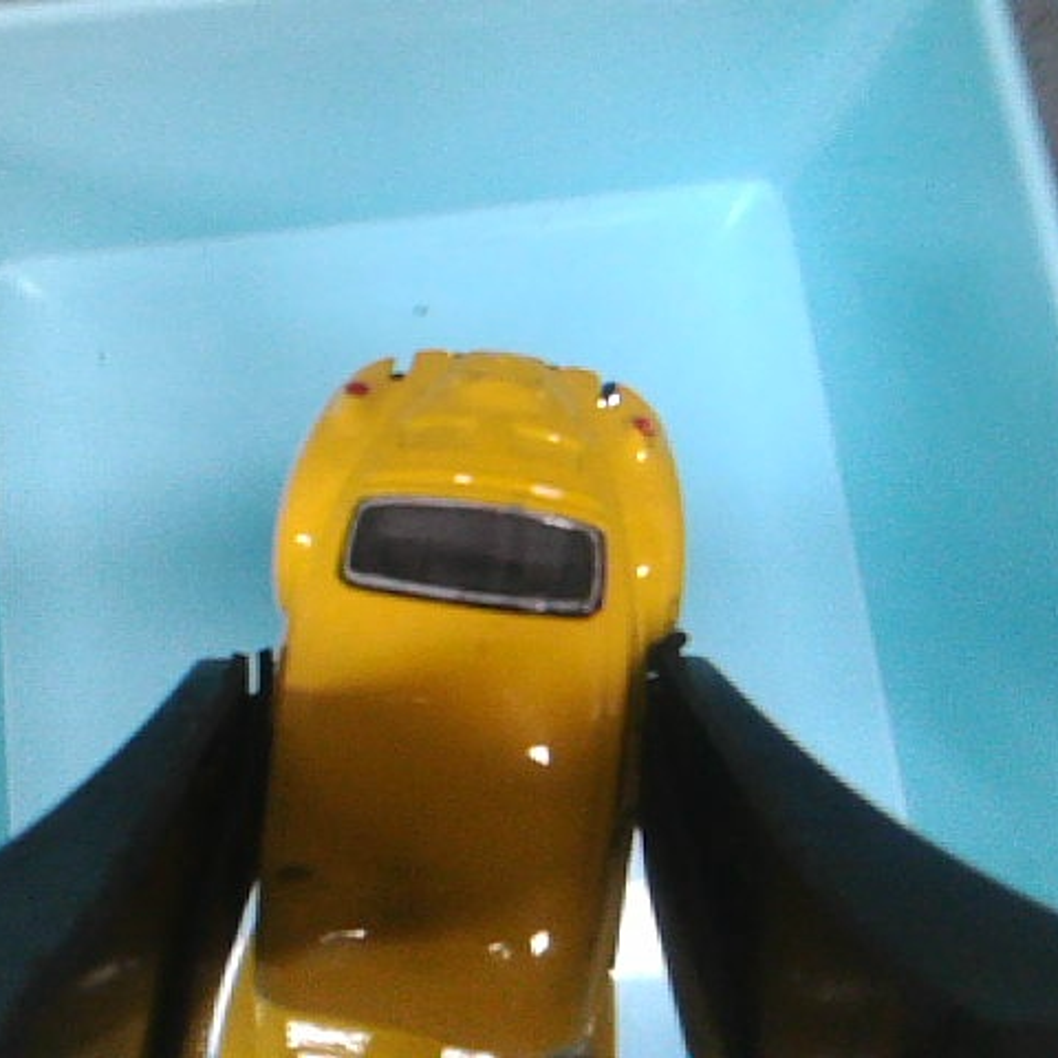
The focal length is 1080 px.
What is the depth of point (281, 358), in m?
0.29
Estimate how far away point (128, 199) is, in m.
0.27
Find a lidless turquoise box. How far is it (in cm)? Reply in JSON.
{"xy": [73, 252], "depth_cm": 29.8}
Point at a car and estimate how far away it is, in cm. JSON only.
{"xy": [479, 530], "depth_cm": 10.9}
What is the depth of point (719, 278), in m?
0.30
